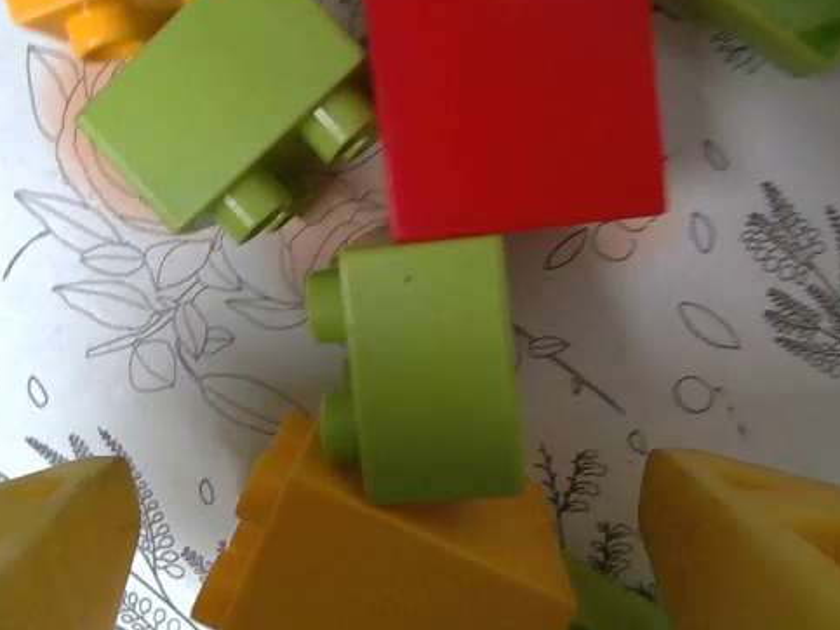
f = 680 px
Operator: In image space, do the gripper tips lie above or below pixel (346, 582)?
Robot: The gripper tips appear above pixel (346, 582) in the picture.
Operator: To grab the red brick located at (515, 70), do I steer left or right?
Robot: Right!
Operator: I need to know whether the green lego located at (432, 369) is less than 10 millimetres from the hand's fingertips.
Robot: no
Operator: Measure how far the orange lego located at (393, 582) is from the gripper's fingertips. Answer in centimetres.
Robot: Around 1.4 centimetres to the orange lego located at (393, 582).
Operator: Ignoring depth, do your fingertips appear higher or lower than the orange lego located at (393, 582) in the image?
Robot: The fingertips are higher in the image.
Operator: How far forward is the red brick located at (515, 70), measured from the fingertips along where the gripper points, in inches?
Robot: Close to 0.3 inches.
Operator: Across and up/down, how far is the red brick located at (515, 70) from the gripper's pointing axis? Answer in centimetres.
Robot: To center the red brick located at (515, 70) on the tool axis, the gripper moves 1.4 centimetres to the right and 5.5 centimetres up.
